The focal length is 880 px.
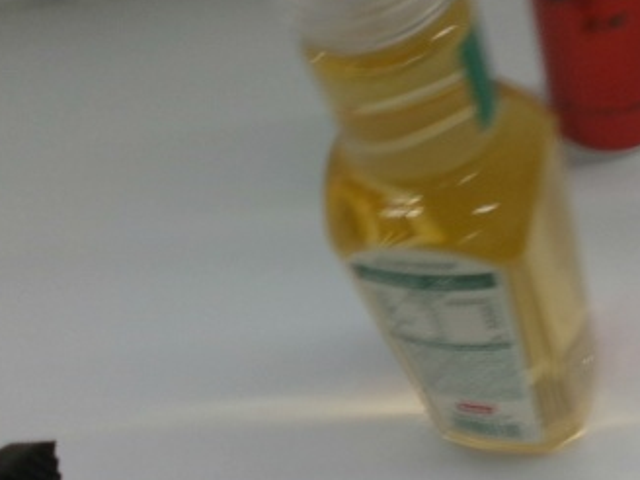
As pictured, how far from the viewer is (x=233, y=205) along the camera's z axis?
0.44m

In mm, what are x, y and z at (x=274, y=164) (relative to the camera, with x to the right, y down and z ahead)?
(-23, -38, 450)

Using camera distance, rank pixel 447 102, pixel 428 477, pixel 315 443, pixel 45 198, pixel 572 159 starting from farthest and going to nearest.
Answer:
pixel 45 198 > pixel 572 159 > pixel 315 443 > pixel 428 477 > pixel 447 102

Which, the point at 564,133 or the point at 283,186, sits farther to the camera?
the point at 283,186

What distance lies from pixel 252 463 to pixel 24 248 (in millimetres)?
195

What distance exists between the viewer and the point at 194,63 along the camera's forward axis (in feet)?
1.74

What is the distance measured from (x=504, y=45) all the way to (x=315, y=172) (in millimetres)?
117

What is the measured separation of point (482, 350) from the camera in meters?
0.24

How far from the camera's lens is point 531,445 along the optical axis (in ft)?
0.98

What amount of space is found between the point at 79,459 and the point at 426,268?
0.21 m

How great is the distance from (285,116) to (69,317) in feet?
0.49

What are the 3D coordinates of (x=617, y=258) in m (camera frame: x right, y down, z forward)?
(0.119, 0.007, 0.345)

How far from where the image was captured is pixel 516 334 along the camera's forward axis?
238mm

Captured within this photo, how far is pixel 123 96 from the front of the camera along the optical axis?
1.736 feet

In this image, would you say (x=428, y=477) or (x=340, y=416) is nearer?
(x=428, y=477)

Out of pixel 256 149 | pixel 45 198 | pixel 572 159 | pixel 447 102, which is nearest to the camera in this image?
pixel 447 102

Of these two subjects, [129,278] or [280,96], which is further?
[280,96]

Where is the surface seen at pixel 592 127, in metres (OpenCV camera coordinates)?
(0.116, -0.048, 0.371)

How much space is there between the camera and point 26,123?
54.1 centimetres

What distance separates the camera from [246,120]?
0.48 meters

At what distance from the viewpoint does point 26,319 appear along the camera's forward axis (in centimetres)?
43.6

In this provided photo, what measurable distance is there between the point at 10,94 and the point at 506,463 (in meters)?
0.40

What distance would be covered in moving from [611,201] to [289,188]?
0.15 m
